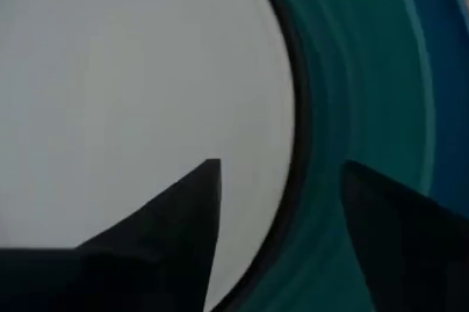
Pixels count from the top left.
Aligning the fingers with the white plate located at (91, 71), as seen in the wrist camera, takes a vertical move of 0.9cm up.
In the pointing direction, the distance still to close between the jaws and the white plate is 10.0cm.
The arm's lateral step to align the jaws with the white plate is 9.8cm to the left.
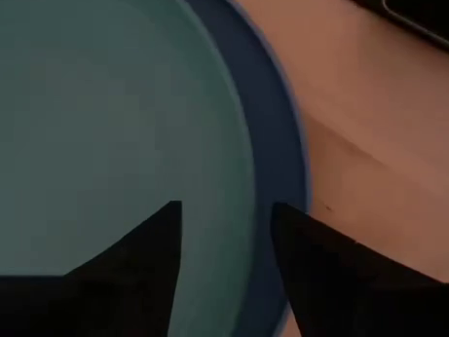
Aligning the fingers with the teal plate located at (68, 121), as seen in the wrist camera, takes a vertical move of 1.9cm up.
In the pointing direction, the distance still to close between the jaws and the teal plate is 7.4cm.
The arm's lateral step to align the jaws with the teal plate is 8.5cm to the left.
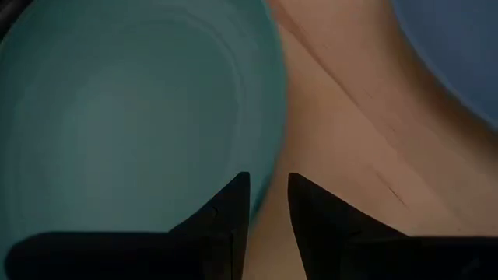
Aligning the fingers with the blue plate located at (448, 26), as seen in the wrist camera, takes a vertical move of 6.7cm up.
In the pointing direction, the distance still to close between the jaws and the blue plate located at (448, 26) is 3.9cm.
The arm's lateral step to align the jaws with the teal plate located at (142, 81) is 8.7cm to the left.
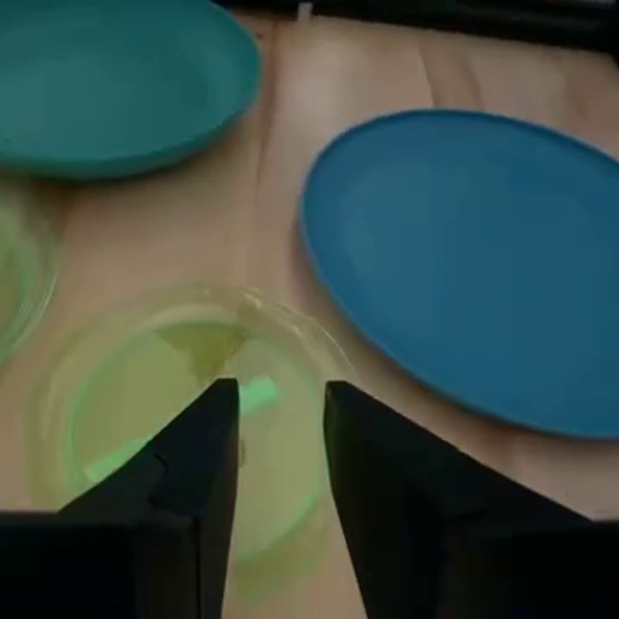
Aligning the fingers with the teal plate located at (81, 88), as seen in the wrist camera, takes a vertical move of 7.4cm up.
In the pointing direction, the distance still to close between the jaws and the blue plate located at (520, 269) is 23.7cm.
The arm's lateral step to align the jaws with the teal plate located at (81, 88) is 13.6cm to the left.
